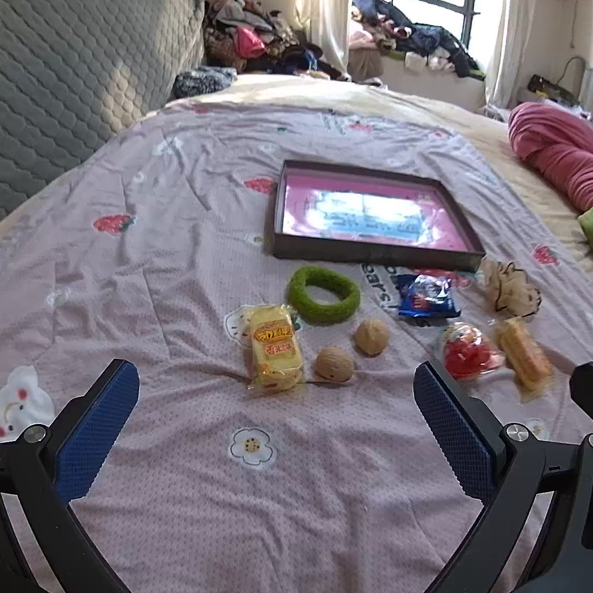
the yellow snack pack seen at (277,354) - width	4.0 cm.
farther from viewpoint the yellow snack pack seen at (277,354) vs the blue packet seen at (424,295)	The blue packet.
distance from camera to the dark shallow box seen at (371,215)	50.2 cm.
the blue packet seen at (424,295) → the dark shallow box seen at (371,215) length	19.4 cm.
